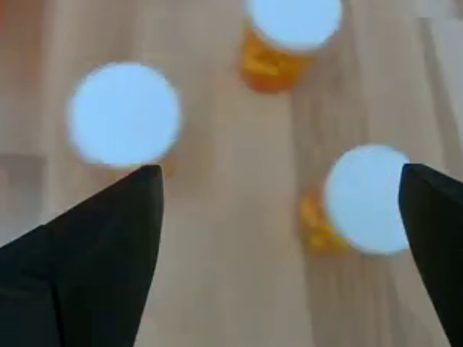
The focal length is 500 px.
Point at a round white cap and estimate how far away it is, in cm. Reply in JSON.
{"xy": [124, 104], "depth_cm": 20.2}
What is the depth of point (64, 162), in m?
0.255
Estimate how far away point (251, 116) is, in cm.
28.0
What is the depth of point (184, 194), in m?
0.258
